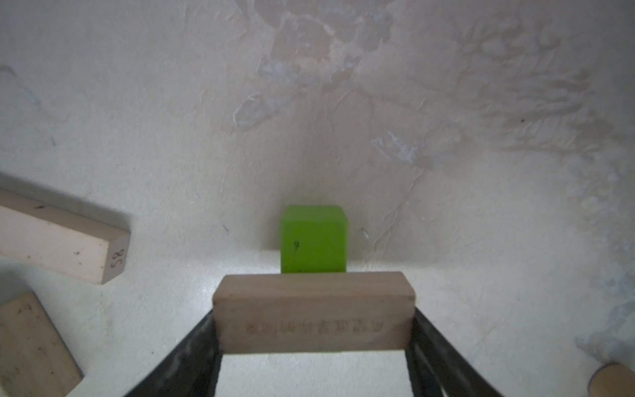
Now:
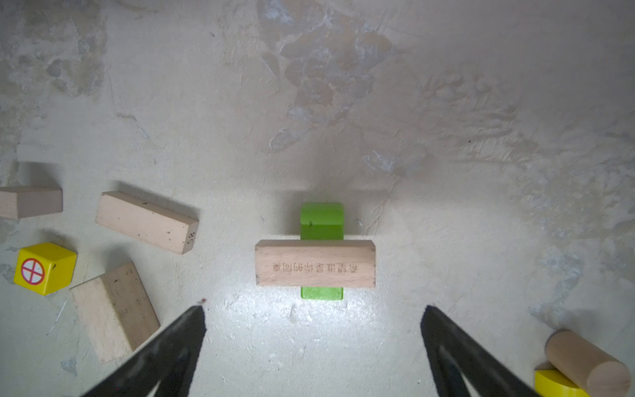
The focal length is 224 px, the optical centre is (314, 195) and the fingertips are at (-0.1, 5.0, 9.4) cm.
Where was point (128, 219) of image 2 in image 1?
[10, 233]
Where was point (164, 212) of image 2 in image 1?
[72, 221]
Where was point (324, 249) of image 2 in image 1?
[331, 299]
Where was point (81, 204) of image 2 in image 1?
out of view
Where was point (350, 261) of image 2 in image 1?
[373, 316]
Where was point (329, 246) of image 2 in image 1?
[337, 291]
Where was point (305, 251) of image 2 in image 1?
[300, 304]
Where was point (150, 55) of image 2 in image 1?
out of view
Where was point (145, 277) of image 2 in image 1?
[54, 312]
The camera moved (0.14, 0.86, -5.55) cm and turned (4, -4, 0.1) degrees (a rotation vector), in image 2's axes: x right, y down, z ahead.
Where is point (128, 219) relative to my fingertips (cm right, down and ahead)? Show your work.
Match in image 1: (10, 233)
Lens distortion: small
With the camera's turn undone = (10, 233) rotated by (-4, 4, -0.1) degrees = (47, 246)
Disparity in x = 47 - 128 = -81 px
Pixels from centre = 47 - 314 = -267 px
Depth = (focal length · move right - pixels from centre · move ahead) / disparity = (224 · 0.14 - (-267) · (-5.55)) / (-81) = (31.36 - 1481.85) / (-81) = -1450.49 / (-81) = 17.9 cm
Right of the camera = (x - centre x) · depth / focal length = (128 - 314) · 17.9 / 224 = -14.9 cm
Down from the camera = (y - centre y) · depth / focal length = (219 - 195) · 17.9 / 224 = 1.9 cm
Offset = (right, down, depth) - fingertips = (-14.9, 1.9, 17.9) - (-0.1, 5.0, 9.4) = (-14.8, -3.1, 8.5) cm
Between the fingers? no
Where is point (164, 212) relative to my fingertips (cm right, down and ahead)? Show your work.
Match in image 1: (72, 221)
Lens distortion: small
With the camera's turn undone = (72, 221) rotated by (-4, 4, -0.1) degrees = (101, 235)
Disparity in x = 101 - 164 = -63 px
Pixels from centre = 101 - 314 = -213 px
Depth = (focal length · move right - pixels from centre · move ahead) / disparity = (224 · 0.14 - (-213) · (-5.55)) / (-63) = (31.36 - 1182.15) / (-63) = -1150.79 / (-63) = 18.3 cm
Right of the camera = (x - centre x) · depth / focal length = (164 - 314) · 18.3 / 224 = -12.3 cm
Down from the camera = (y - centre y) · depth / focal length = (212 - 195) · 18.3 / 224 = 1.4 cm
Offset = (right, down, depth) - fingertips = (-12.3, 1.4, 18.3) - (-0.1, 5.0, 9.4) = (-12.2, -3.6, 8.9) cm
Between the fingers? no
